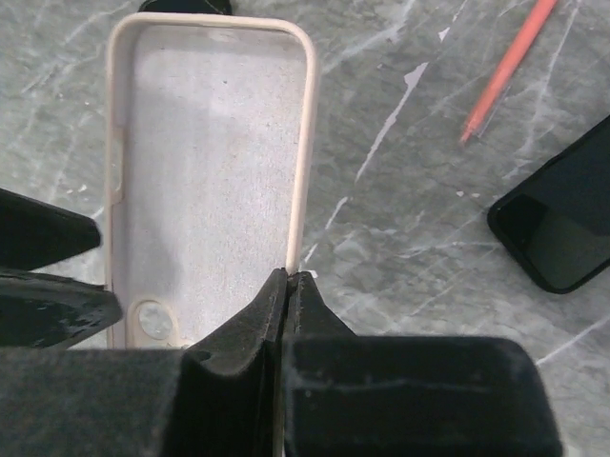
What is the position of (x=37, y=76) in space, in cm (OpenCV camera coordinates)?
(-23.2, -13.2, 35.8)

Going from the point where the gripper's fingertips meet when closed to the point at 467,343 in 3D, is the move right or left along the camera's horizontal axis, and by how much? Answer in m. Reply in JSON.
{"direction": "right", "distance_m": 0.018}

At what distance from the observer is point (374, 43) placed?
306mm

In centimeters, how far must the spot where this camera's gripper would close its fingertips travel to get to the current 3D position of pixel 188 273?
4.4

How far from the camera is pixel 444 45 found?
29.7 centimetres

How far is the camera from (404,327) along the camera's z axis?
0.974 feet

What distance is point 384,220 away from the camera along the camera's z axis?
0.30 meters

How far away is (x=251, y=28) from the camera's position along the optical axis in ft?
0.45

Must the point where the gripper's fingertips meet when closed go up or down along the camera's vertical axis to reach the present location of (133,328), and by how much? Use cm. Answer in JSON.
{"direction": "down", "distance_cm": 2.4}

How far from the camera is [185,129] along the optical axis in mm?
152

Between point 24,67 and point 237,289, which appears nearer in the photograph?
point 237,289

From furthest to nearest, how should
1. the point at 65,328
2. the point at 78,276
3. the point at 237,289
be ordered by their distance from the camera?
the point at 78,276
the point at 237,289
the point at 65,328

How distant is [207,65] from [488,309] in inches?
9.62

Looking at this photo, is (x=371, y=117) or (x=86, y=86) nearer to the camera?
(x=371, y=117)

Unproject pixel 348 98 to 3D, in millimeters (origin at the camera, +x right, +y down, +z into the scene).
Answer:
(32, -97, 309)

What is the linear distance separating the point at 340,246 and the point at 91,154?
222 millimetres

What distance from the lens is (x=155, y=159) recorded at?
0.517ft

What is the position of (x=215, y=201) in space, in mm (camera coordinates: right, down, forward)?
(-33, -10, 154)

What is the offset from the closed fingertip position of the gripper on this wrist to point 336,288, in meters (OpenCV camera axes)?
(0.028, 0.026, 0.157)

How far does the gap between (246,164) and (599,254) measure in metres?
0.25

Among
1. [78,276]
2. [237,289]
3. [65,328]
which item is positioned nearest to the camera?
[65,328]

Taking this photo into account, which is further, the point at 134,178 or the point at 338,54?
the point at 338,54

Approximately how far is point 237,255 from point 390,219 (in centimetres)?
17.0

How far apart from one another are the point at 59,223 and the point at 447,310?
244mm

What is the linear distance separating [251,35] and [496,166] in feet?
0.70

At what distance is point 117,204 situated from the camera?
0.16 metres

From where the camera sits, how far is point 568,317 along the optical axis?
0.28m
